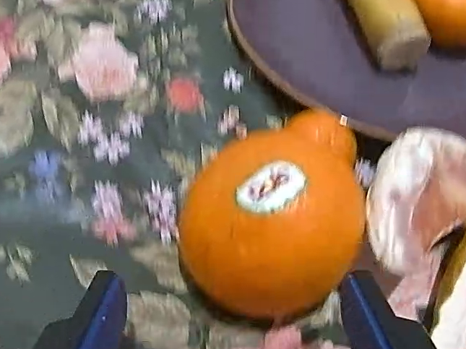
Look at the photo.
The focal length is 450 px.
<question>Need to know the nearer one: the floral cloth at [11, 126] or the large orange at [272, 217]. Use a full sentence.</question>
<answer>Of the floral cloth at [11, 126] and the large orange at [272, 217], the one in front from the camera's view is the large orange.</answer>
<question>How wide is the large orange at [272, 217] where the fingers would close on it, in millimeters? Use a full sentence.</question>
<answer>The estimated width of the large orange at [272, 217] is 63 mm.</answer>
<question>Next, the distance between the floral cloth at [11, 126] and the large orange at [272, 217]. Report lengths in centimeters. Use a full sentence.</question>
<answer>The actual distance between the floral cloth at [11, 126] and the large orange at [272, 217] is close to 12.9 cm.</answer>
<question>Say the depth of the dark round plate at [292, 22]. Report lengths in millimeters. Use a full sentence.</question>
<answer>The estimated depth of the dark round plate at [292, 22] from the camera is 259 mm.</answer>
